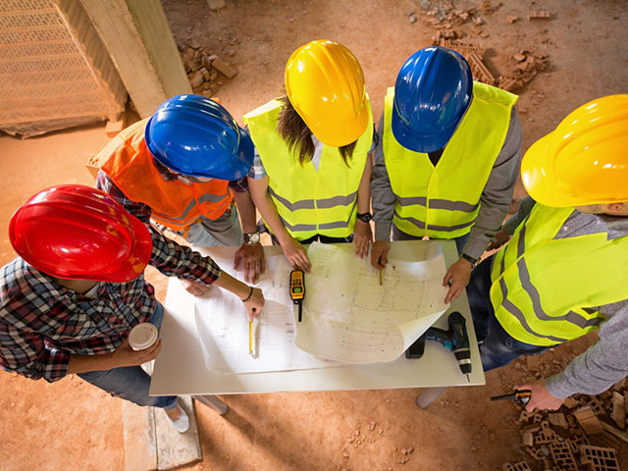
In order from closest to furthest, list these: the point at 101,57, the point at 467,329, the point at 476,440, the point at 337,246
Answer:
the point at 467,329, the point at 337,246, the point at 476,440, the point at 101,57

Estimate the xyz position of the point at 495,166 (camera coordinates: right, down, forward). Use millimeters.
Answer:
(838, -320, 1723)

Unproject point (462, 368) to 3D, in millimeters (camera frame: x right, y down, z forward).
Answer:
(641, 574, 1606)

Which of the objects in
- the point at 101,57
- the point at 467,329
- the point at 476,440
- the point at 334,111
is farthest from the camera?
the point at 101,57

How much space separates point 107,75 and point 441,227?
3.79 metres

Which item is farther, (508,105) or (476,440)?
(476,440)

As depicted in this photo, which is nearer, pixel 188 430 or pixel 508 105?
pixel 508 105

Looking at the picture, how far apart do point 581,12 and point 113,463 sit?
754 cm

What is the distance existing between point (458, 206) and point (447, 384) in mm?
869

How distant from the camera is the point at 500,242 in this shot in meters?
2.45

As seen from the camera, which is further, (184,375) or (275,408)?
(275,408)

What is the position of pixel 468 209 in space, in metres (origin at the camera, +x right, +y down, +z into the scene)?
(0.80, -0.14, 1.94)

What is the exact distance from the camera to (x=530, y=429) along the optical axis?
2.49 metres

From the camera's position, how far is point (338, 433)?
2595 mm

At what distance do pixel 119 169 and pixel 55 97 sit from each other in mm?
3259

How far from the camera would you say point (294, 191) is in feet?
6.16

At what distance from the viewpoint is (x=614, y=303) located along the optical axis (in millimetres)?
1327

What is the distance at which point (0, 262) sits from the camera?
3.56 metres

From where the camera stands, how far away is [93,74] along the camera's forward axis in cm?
377

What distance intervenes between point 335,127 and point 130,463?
2659mm

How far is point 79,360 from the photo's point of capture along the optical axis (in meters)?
1.61

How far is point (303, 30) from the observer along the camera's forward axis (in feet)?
17.8

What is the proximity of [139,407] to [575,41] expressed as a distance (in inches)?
256
